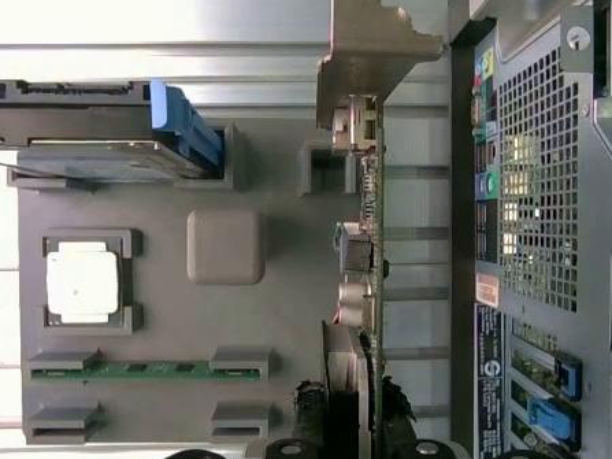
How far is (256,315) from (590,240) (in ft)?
0.685

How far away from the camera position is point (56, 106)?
19.5 centimetres

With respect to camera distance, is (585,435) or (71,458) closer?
(585,435)

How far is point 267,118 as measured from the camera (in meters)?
0.346

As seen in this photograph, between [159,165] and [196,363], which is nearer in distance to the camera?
[159,165]

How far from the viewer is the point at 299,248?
0.346 m

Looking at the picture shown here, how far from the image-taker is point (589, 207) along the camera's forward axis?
200 millimetres

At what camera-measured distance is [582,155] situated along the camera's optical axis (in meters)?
0.205

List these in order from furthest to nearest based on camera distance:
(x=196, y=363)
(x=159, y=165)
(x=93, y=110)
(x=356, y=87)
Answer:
(x=196, y=363) → (x=159, y=165) → (x=93, y=110) → (x=356, y=87)

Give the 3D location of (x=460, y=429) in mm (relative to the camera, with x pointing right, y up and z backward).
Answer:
(99, -129, -338)

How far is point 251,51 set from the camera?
35.1cm

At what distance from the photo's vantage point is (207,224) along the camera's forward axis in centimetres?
20.5

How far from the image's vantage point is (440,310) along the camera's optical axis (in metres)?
0.351

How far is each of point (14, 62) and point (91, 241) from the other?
0.129m

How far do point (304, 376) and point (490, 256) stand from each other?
0.139m

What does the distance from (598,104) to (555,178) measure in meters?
0.039

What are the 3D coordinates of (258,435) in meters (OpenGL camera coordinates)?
(-0.029, -0.124, -0.323)
